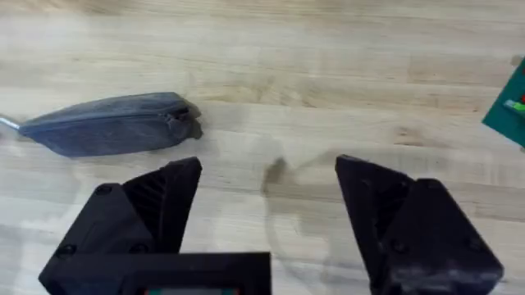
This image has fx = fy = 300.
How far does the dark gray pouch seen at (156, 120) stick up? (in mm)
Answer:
87 mm
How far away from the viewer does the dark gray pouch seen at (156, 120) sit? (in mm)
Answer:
402 mm
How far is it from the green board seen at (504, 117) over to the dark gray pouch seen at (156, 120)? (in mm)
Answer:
478 mm
